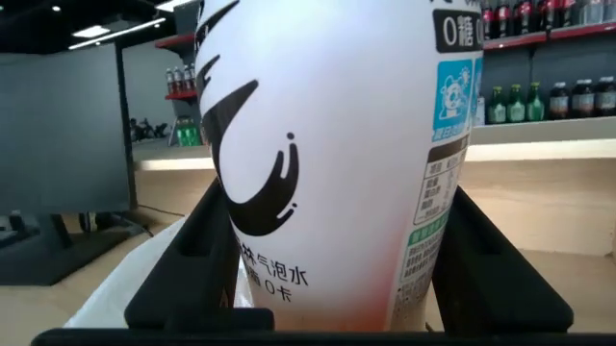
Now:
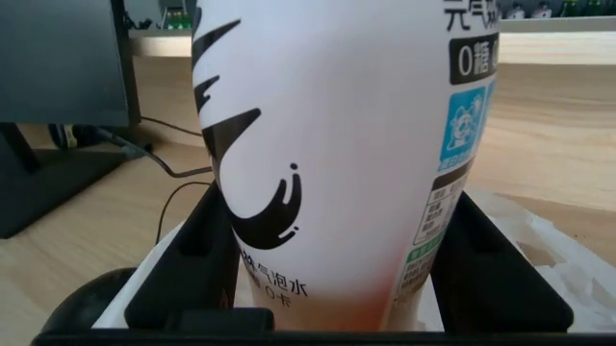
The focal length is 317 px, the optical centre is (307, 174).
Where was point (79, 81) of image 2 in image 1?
[103, 187]
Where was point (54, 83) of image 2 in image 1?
[89, 189]
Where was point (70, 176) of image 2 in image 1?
[92, 247]
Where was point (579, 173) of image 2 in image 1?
hidden
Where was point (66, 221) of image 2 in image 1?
[87, 273]
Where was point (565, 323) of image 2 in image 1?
on the gripper
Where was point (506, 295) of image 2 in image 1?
on the gripper
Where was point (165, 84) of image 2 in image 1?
[156, 183]
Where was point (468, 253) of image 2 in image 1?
on the gripper
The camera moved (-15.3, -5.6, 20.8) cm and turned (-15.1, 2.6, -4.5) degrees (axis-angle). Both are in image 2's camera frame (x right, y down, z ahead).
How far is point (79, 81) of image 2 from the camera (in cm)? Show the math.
Same point in image 1: (103, 187)
Lens distortion: small
With the camera's turn undone = (103, 187) rotated by (15.1, -2.6, 4.5) degrees = (78, 83)
Disparity in y = 83 - 81 = 2 px, too small to triangulate
Depth ≈ 30.3 cm
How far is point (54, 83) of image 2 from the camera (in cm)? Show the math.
Same point in image 1: (89, 189)
Lens distortion: small
With the camera's turn undone = (89, 189) rotated by (15.1, -2.6, 4.5) degrees = (63, 84)
Disparity in x = 63 - 54 = 9 px, too small to triangulate
Depth ≈ 31.1 cm
